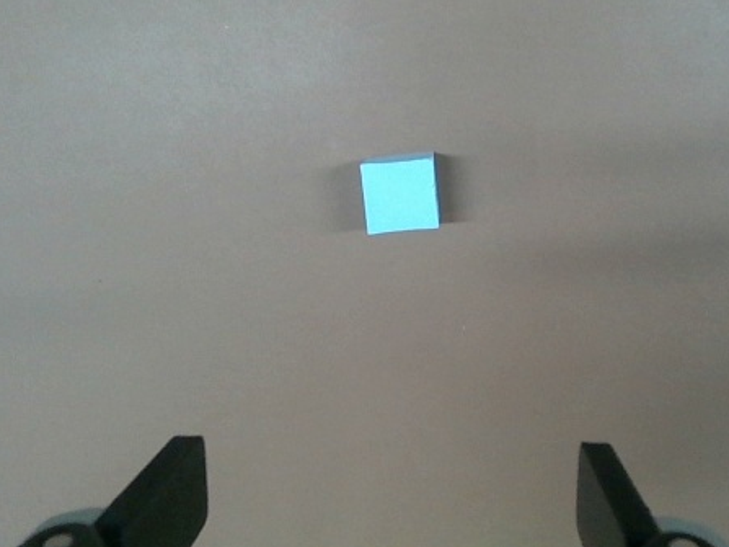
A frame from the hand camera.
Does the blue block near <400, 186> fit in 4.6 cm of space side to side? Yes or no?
No.

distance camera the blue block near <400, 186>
520 mm.

